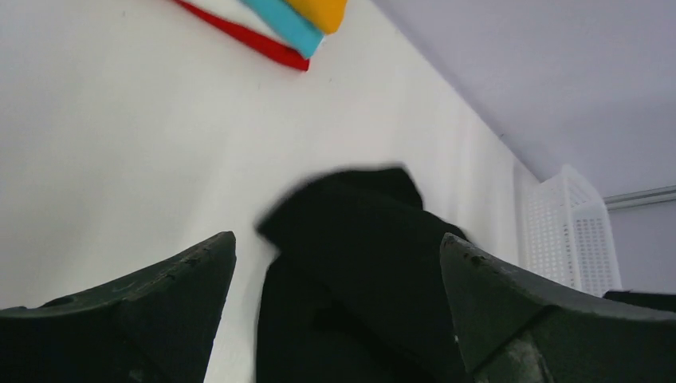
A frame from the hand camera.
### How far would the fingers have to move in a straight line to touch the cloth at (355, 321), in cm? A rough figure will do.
23 centimeters

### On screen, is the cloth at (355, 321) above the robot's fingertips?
no

